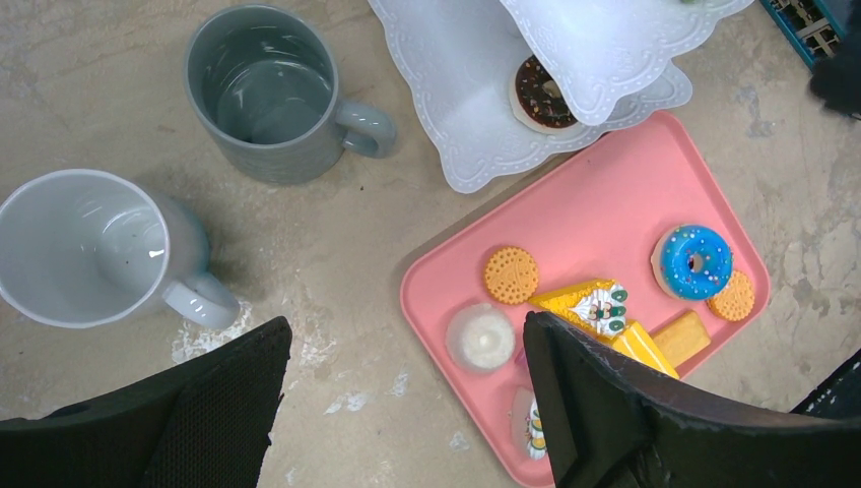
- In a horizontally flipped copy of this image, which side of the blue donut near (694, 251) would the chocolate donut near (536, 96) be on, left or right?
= right
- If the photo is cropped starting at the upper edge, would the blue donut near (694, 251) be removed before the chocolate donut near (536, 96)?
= no
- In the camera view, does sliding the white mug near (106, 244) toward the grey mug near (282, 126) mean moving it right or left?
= right
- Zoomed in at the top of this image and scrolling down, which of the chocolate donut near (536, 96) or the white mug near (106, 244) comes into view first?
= the chocolate donut
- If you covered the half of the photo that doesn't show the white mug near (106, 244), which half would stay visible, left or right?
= left
